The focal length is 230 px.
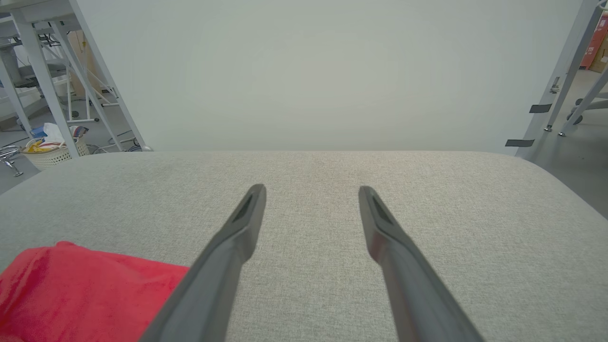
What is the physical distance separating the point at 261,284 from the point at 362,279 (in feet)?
0.333

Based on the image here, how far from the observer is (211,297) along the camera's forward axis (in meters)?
0.061

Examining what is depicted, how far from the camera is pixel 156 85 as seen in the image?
2.283ft

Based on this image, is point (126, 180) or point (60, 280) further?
point (126, 180)

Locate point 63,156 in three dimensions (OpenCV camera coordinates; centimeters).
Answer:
(-132.7, -7.7, 124.4)

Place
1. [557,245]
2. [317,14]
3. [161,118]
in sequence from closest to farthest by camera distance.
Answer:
[557,245]
[317,14]
[161,118]

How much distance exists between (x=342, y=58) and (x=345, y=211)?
0.406 m

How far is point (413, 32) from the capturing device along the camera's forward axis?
50.1 centimetres

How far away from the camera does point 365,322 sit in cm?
20.2

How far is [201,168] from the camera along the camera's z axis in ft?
1.439

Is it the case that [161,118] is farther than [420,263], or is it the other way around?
[161,118]

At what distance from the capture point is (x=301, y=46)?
558 millimetres

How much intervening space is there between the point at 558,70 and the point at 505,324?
1.968 feet

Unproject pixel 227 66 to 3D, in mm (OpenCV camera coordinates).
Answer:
(-202, -275, 621)

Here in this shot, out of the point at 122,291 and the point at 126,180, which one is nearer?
the point at 122,291

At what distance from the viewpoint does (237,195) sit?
0.354m

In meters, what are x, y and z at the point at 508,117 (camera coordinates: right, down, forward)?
(0.504, -0.130, 0.562)

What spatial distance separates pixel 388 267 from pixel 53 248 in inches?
13.11

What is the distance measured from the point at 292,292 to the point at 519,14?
656mm

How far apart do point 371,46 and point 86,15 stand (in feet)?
2.527

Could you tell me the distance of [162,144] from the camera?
836 millimetres

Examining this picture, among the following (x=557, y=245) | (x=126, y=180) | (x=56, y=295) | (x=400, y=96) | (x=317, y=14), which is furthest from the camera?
(x=400, y=96)

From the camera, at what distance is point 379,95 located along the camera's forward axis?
23.27 inches
